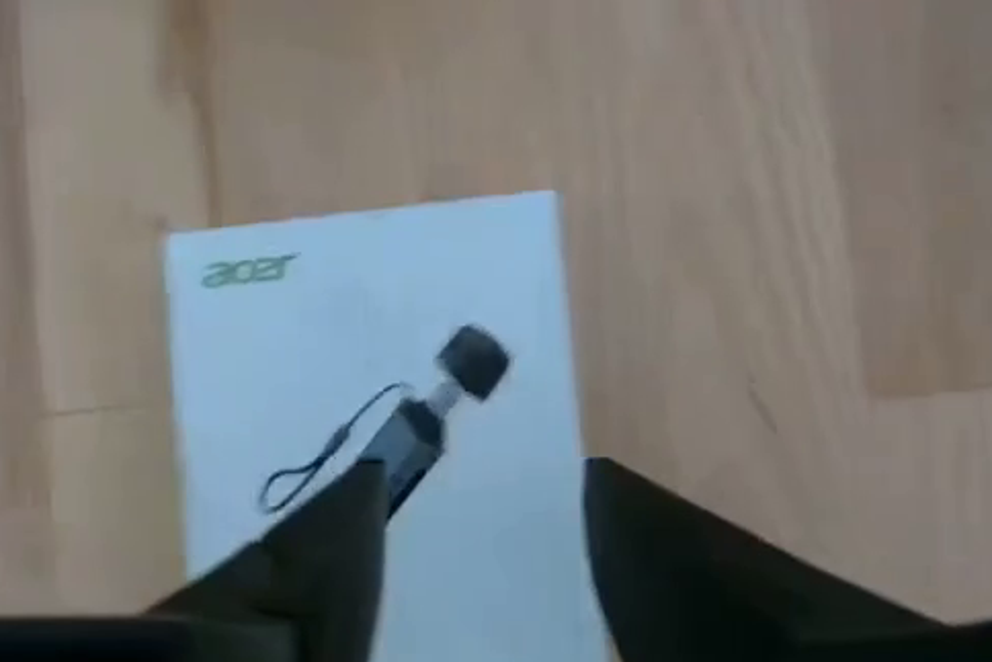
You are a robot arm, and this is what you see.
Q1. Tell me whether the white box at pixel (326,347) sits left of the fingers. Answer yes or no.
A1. Yes

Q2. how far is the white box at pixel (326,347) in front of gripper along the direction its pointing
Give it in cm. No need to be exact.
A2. 4 centimetres or so.

